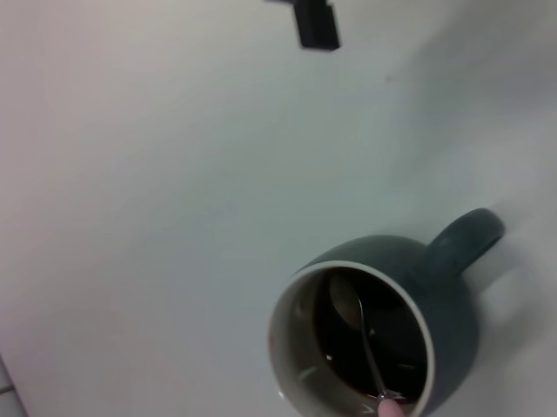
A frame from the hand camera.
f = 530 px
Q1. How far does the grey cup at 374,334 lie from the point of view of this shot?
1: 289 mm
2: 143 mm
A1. 1

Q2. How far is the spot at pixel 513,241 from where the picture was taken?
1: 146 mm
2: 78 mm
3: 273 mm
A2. 3

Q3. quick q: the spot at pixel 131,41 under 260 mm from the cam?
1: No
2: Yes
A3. 1

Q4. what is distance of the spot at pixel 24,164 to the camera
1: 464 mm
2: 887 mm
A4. 1

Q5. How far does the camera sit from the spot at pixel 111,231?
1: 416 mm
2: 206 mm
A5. 1

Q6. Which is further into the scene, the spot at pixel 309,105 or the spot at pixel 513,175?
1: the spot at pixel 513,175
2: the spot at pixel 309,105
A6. 2

